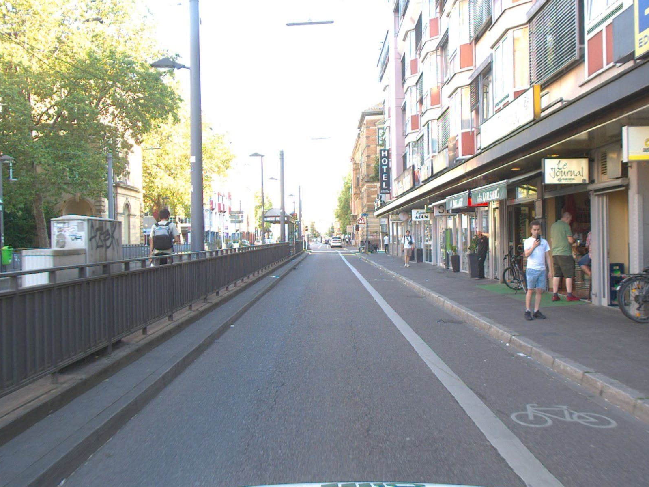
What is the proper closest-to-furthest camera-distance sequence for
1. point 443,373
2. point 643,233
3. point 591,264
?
point 443,373
point 643,233
point 591,264

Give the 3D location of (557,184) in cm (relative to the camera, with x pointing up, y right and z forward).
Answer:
(133, 547, 1524)

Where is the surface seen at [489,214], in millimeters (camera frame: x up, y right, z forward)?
(919, 5400, 21261)

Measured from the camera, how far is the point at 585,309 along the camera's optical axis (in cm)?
1183

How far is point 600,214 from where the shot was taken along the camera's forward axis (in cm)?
1280

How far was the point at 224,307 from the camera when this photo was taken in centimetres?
1274

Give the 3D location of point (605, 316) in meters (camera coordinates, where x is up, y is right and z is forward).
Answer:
(-1.15, 4.66, 10.76)

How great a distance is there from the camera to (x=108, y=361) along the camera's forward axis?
6.52 meters

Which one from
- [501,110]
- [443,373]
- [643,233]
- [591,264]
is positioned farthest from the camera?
[501,110]

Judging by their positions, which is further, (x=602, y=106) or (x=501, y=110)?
(x=501, y=110)

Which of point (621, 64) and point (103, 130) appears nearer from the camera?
point (621, 64)

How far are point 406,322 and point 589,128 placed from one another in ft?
17.0

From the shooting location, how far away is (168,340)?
8.70 meters

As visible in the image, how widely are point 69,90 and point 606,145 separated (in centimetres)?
4004

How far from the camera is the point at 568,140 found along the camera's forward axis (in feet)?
43.8

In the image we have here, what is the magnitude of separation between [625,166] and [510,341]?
4.10 meters

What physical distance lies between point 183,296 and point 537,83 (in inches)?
404

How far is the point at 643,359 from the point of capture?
755cm

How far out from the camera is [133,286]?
7.85 metres

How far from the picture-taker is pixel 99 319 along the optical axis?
6710 mm

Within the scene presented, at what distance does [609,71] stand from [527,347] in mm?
4919

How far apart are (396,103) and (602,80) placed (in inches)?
1332
